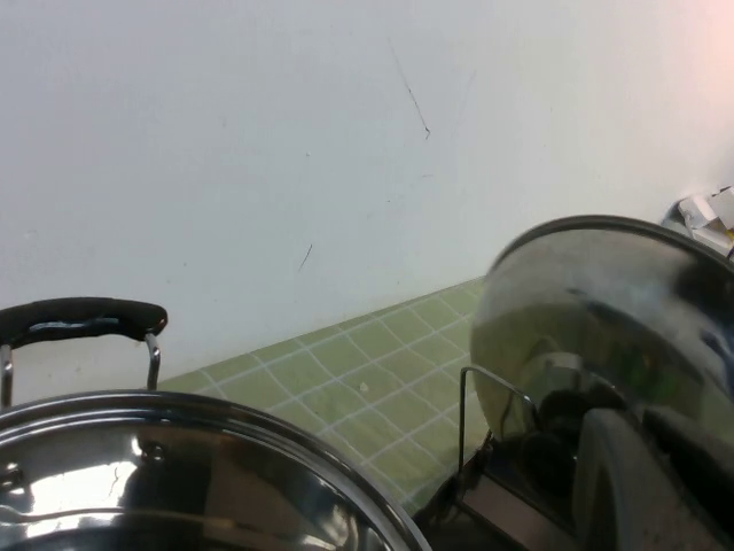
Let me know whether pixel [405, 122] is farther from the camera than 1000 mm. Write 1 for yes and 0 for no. 0
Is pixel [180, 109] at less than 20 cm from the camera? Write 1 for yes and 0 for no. 0
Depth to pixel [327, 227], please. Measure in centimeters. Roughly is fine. 53 cm from the camera.
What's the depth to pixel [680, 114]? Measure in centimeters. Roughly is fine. About 83 cm from the camera.
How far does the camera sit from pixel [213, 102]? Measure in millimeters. Depth: 411 mm.
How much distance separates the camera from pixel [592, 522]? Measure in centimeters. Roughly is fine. Pixel [592, 522] sits about 10 cm away.
